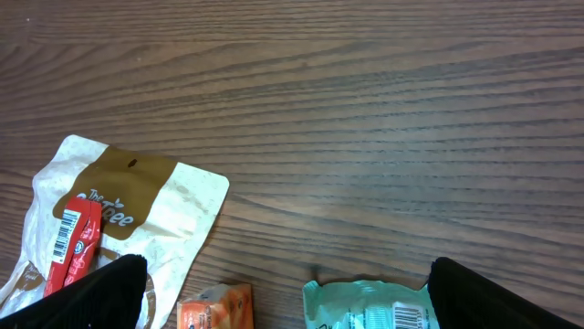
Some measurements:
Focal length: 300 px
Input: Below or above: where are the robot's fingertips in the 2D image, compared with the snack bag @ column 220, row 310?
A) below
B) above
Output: B
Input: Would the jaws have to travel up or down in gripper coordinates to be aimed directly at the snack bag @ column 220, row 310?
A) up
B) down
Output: B
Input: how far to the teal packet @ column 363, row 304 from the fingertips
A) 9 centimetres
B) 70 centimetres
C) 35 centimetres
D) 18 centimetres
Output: A
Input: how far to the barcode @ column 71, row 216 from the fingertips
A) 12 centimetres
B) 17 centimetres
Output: B
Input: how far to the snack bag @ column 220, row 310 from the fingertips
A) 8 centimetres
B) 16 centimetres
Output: A
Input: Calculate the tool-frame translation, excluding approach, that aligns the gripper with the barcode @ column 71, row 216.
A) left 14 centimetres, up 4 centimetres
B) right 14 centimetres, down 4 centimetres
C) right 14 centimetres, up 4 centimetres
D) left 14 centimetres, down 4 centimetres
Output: D
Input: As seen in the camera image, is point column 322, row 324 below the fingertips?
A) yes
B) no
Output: A
